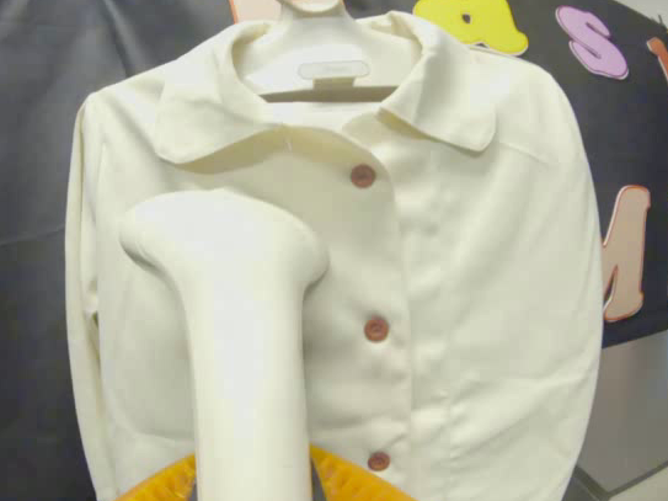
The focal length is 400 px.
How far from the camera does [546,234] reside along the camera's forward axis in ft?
0.797

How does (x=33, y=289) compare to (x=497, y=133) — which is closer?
(x=497, y=133)

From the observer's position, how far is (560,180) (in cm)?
24.7

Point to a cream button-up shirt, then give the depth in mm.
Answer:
(450, 296), 236 mm

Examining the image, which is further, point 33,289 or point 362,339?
point 33,289

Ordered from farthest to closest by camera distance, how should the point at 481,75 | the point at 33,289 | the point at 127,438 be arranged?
1. the point at 33,289
2. the point at 481,75
3. the point at 127,438

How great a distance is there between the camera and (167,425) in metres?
0.222

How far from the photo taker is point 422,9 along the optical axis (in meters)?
0.597

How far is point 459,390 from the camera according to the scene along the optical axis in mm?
234

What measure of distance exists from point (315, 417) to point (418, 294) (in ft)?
0.353

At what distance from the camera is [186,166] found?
229 millimetres

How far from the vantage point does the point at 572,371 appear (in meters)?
0.239

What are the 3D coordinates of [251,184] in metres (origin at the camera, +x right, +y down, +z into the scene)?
(-0.048, -0.046, 0.234)

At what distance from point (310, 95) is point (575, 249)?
0.697 feet

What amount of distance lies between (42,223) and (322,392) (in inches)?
14.75

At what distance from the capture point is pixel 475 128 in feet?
0.782

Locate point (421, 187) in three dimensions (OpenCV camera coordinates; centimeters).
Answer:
(5.3, -4.3, 23.6)

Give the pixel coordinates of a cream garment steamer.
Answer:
[241,382]

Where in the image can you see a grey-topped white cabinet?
(666,443)

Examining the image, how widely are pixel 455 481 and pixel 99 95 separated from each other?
41.4cm

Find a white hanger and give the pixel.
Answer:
[315, 56]
